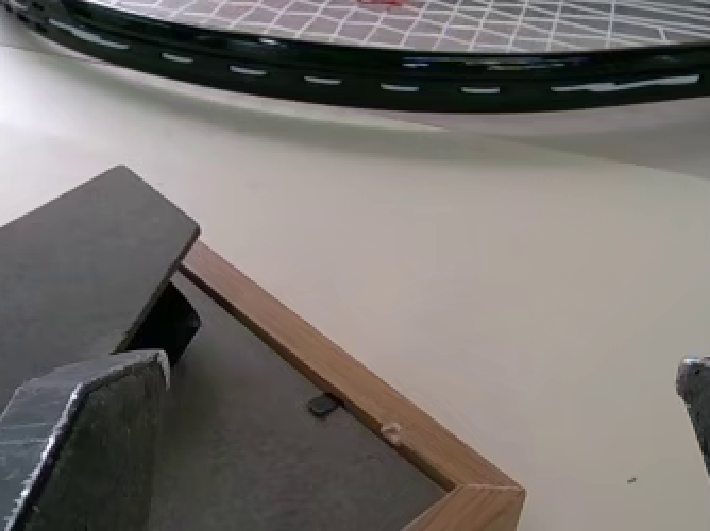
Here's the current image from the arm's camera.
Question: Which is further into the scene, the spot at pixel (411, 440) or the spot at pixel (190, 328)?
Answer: the spot at pixel (190, 328)

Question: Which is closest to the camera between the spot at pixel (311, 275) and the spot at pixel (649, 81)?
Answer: the spot at pixel (311, 275)

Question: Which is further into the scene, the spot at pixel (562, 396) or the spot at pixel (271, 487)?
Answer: the spot at pixel (562, 396)

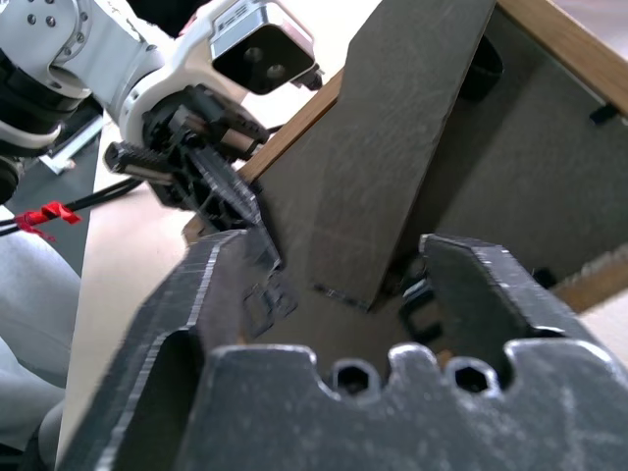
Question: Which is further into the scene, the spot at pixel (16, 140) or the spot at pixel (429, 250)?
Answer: the spot at pixel (16, 140)

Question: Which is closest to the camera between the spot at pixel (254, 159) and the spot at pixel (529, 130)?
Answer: the spot at pixel (529, 130)

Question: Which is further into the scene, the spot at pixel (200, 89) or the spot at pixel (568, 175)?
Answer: the spot at pixel (200, 89)

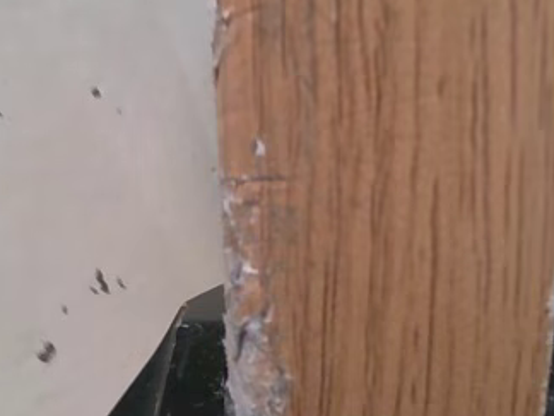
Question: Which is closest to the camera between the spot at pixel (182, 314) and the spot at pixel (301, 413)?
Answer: the spot at pixel (301, 413)

